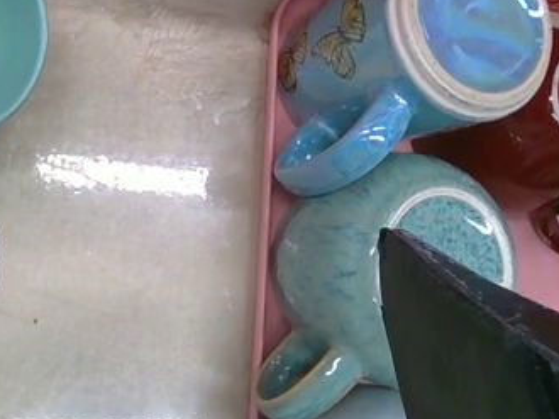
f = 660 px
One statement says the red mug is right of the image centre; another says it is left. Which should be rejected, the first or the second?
The second.
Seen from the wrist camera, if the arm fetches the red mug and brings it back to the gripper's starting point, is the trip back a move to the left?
Yes.
